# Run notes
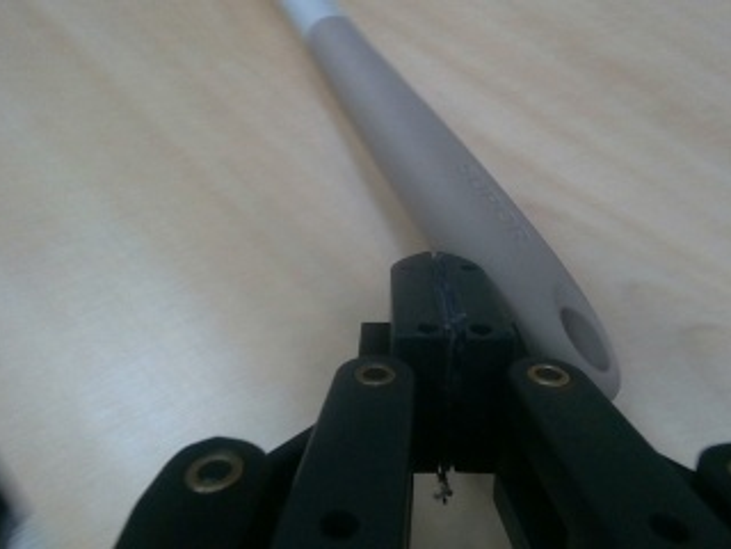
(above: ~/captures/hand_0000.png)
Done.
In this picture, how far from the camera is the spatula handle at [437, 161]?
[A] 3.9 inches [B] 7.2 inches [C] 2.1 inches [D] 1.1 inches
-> A
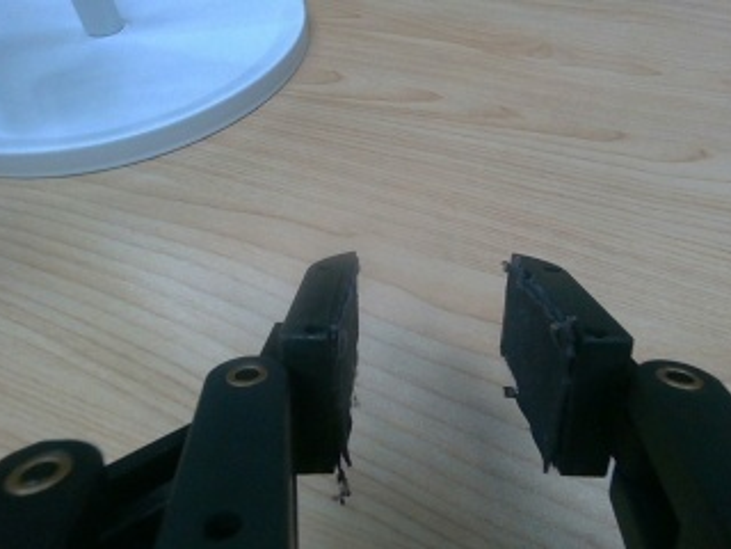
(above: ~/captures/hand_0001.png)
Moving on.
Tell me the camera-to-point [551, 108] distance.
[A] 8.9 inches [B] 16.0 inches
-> A
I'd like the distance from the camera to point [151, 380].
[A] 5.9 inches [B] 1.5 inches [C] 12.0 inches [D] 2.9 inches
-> A
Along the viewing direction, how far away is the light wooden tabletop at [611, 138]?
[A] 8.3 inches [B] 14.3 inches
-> A
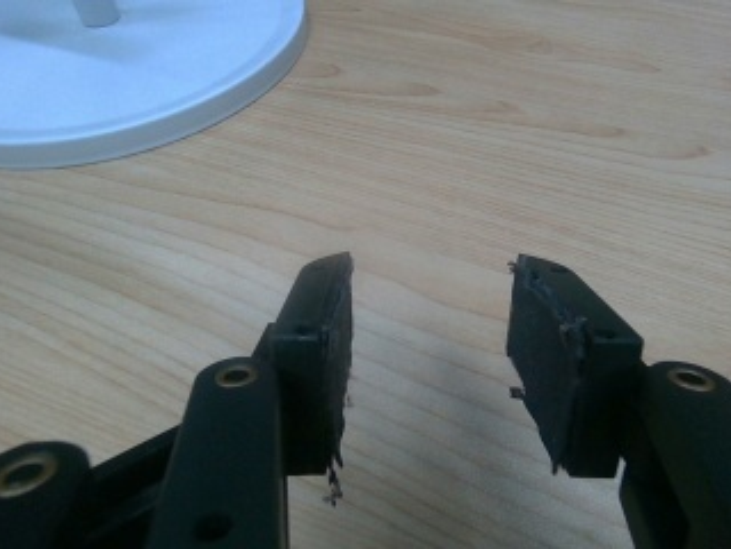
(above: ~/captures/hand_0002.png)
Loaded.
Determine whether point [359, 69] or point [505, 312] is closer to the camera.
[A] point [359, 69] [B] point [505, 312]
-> B
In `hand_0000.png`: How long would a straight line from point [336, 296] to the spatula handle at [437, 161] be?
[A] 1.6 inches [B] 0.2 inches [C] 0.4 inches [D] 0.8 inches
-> A
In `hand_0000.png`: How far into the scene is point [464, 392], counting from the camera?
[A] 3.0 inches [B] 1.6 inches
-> A
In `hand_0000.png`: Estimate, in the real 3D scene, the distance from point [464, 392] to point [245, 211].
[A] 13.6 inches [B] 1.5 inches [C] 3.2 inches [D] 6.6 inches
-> C
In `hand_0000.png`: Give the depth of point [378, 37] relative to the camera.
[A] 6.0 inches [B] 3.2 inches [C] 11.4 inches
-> A
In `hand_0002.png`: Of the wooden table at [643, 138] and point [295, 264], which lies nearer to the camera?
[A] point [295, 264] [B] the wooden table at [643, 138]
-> A
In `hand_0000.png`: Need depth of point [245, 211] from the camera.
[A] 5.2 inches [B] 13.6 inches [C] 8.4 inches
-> A
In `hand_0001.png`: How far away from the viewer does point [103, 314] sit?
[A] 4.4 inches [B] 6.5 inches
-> B
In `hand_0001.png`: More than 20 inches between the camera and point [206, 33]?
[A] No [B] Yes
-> A
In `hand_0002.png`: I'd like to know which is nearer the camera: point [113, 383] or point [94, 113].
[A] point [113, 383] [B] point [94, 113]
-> A
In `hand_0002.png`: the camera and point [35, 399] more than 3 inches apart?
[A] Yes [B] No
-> A
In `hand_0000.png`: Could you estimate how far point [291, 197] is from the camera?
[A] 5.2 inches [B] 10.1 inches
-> A
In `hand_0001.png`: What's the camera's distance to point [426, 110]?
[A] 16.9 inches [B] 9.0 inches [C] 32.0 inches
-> B
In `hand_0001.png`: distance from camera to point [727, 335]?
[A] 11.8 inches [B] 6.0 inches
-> B
